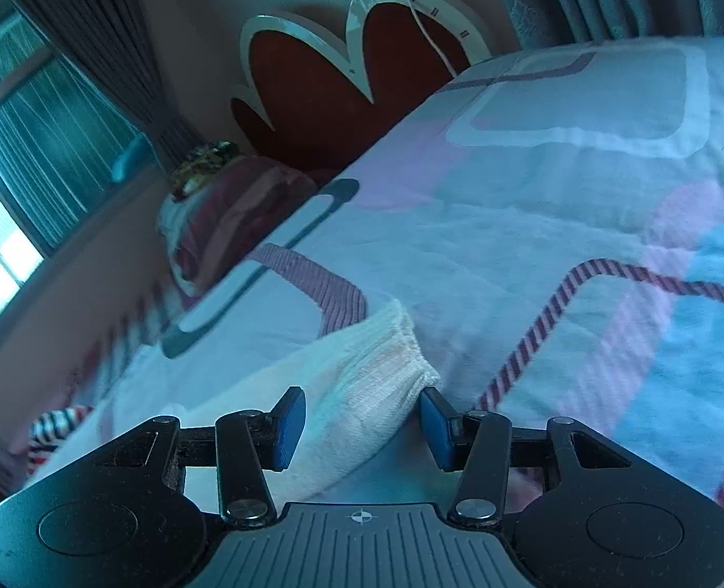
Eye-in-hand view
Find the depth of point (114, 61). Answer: 4.1 ft
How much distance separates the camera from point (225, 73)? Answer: 5.1 ft
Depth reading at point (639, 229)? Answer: 0.5 ft
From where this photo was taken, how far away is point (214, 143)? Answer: 4.3 ft
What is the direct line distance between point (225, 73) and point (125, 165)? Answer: 2.4 ft
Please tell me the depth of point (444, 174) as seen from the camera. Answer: 1.0 ft
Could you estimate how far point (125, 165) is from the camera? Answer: 5.6 ft
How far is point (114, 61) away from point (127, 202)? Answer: 2.2 ft
